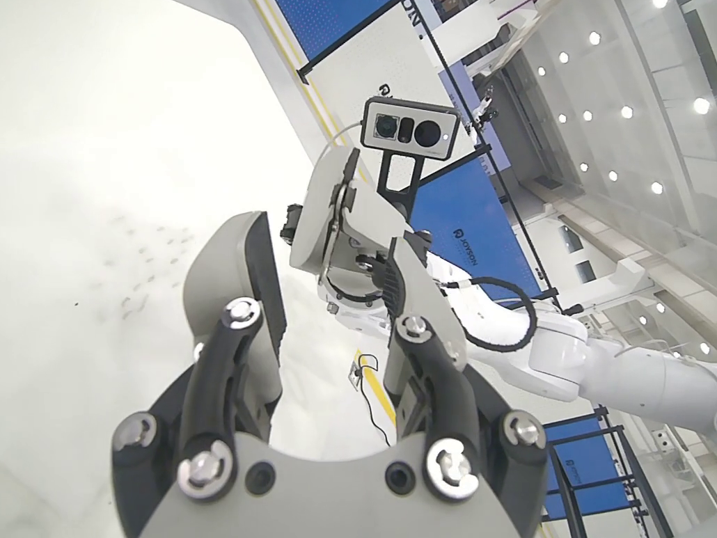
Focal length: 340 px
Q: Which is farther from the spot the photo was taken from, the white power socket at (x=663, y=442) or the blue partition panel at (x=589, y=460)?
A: white power socket
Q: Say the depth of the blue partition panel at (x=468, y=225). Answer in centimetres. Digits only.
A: 285
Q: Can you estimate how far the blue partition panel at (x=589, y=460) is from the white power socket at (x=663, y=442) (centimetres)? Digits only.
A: 305
